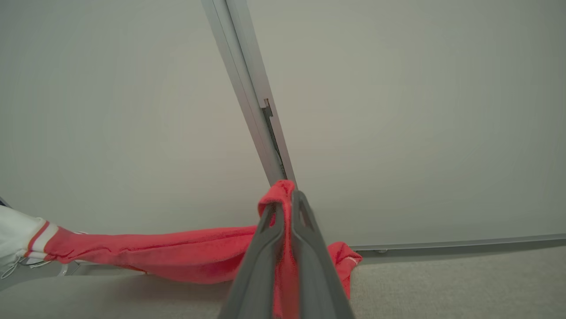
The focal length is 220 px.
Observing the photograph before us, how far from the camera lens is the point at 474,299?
0.563 feet

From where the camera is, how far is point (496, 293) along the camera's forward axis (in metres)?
0.170
